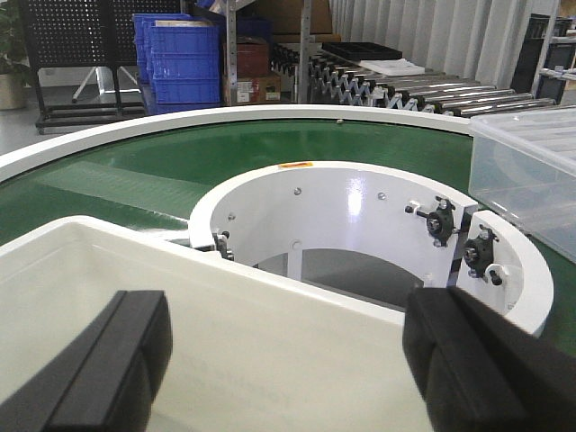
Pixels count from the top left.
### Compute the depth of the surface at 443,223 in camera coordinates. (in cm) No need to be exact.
94

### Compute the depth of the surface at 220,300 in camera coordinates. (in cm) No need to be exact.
38

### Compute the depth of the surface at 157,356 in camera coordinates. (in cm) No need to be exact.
10

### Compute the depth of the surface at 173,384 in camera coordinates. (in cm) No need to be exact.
46

